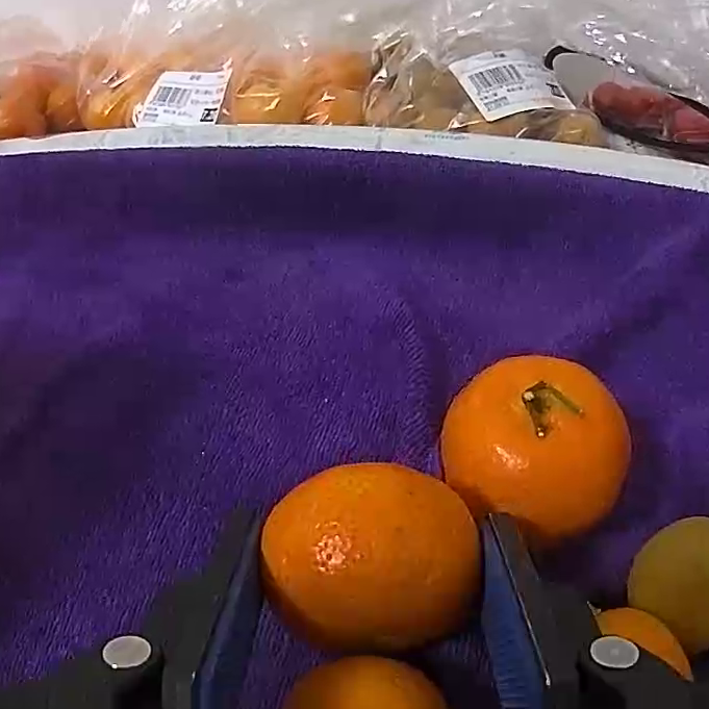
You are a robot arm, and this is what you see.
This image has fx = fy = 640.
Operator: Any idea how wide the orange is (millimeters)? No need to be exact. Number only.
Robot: 38
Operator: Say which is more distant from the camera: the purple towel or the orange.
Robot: purple towel
